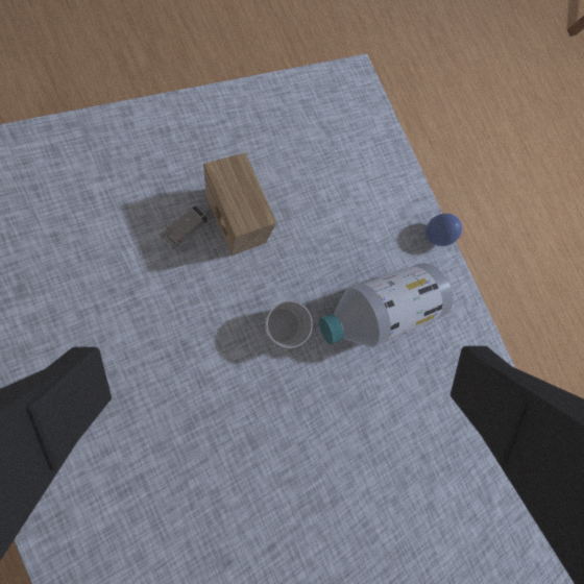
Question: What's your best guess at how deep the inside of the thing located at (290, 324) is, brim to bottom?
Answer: Roughly 4 cm

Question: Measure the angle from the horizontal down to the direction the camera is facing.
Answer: Roughly 74 deg

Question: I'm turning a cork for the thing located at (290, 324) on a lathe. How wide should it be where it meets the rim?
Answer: Roughly 5 cm

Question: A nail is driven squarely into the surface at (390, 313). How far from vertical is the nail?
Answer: Roughly 6 deg

